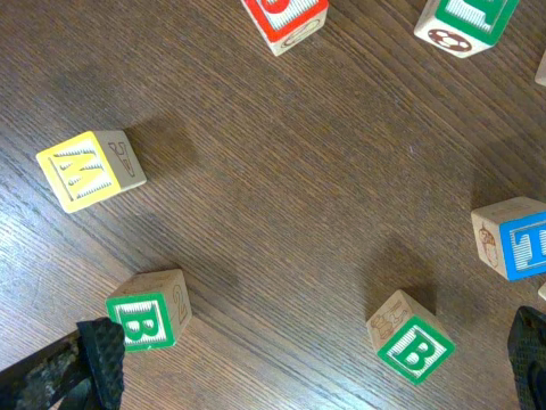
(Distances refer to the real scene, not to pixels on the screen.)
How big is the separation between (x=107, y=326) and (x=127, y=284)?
12.6cm

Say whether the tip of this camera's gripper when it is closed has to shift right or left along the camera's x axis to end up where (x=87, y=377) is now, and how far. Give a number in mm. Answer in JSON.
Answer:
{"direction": "left", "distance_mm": 46}

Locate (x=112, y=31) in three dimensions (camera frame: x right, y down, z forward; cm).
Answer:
(-8.1, -8.8, 19.3)

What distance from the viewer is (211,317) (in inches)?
8.65

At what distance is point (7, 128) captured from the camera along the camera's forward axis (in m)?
0.207

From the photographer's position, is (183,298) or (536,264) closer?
(536,264)

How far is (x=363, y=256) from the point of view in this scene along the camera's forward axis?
0.672 feet

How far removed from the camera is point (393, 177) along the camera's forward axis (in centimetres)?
19.5

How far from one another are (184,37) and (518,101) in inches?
6.89

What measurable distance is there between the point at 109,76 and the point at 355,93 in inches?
5.00

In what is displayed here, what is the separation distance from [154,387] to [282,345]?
0.277 feet

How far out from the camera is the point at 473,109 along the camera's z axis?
0.184 meters

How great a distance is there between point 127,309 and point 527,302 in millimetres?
220

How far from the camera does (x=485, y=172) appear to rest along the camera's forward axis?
19.0cm

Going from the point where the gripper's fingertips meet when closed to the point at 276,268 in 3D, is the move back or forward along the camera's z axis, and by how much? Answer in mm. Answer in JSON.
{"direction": "forward", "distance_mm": 116}

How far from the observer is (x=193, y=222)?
0.686 ft

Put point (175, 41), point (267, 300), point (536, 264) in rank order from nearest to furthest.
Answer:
point (536, 264), point (175, 41), point (267, 300)

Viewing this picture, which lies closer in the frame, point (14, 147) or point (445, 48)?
point (445, 48)

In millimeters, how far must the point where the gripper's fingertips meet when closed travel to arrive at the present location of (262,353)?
139

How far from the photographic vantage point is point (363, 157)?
0.637 ft

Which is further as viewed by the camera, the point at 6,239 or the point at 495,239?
the point at 6,239

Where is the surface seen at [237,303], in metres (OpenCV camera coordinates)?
(-0.020, 0.057, 0.217)

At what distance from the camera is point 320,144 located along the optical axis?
195 millimetres

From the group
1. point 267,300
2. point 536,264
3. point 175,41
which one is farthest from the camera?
point 267,300

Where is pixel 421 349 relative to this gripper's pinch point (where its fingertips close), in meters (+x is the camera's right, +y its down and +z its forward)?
(0.068, 0.039, 0.085)

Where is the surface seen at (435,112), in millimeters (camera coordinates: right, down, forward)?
(85, -49, 186)

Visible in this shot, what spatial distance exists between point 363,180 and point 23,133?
0.183 meters
